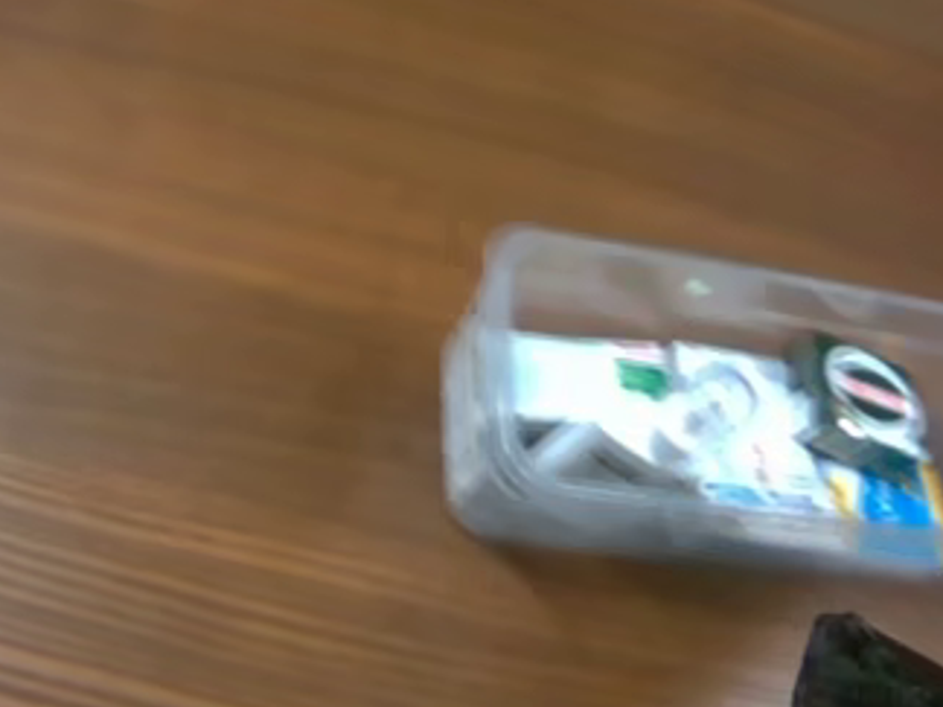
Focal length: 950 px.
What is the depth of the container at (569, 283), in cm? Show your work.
Real size ~ 14.6 cm
Opposite edges: (762, 561), (793, 274)
Size in the image = sqrt((793 - 762)**2 + (561 - 274)**2) = 289 px
Depth = focal length * real size / size in the image = 950 * 14.6 / 289 = 48.0 cm
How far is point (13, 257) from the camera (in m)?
0.483
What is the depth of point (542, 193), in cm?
59.9
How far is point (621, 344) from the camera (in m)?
0.514
